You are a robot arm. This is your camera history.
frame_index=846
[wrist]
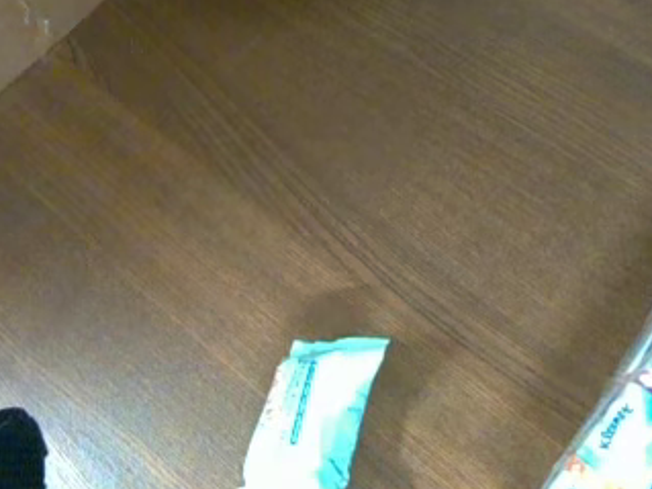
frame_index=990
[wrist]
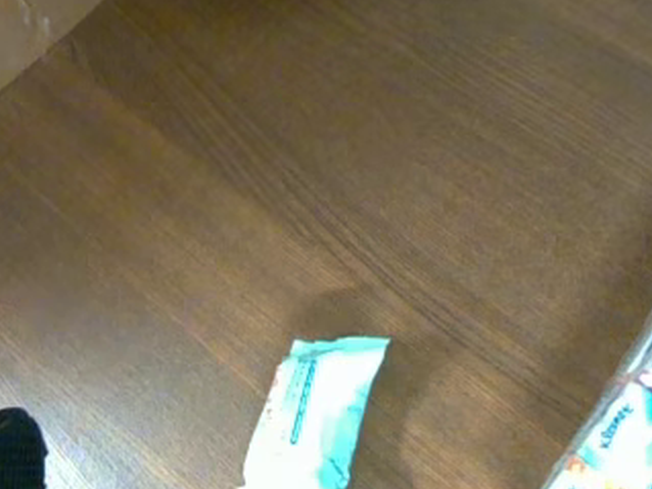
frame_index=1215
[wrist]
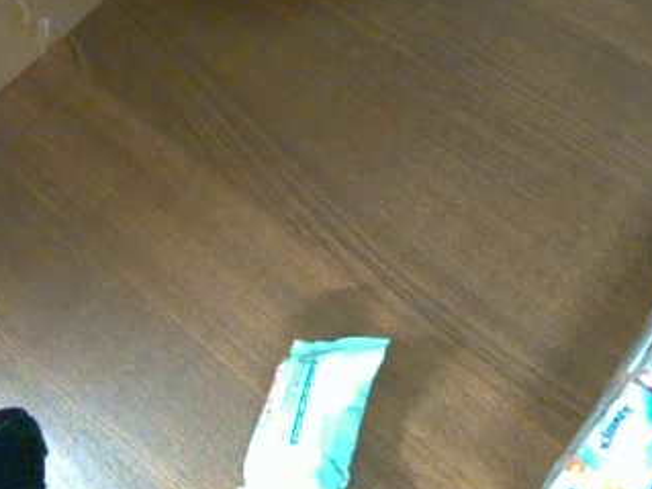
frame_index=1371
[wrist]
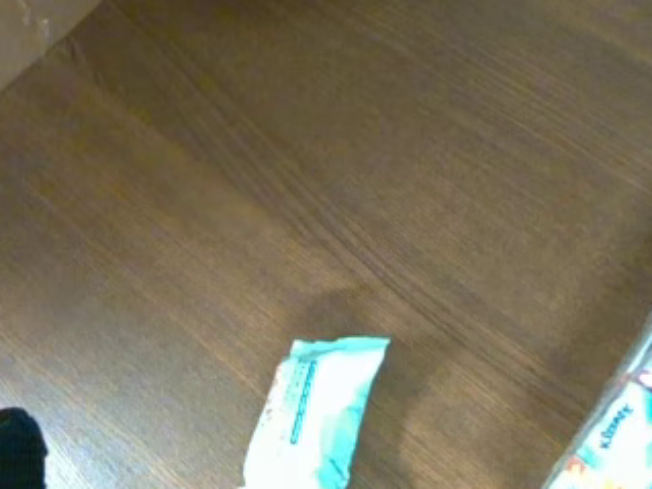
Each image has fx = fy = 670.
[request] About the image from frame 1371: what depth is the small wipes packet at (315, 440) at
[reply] 39.7 centimeters
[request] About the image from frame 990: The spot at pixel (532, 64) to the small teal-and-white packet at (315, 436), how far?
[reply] 32.6 centimeters
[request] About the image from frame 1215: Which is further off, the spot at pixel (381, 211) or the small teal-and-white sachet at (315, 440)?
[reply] The spot at pixel (381, 211)
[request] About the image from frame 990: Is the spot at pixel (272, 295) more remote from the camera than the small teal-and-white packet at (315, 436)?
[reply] Yes
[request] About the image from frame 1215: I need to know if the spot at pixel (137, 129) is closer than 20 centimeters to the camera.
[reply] No
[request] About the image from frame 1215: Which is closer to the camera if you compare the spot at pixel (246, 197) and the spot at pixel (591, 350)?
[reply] The spot at pixel (591, 350)
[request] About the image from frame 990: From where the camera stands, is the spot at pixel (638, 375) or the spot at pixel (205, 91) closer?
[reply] The spot at pixel (638, 375)
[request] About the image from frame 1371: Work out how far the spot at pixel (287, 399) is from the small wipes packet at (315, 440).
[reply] 3.0 centimeters
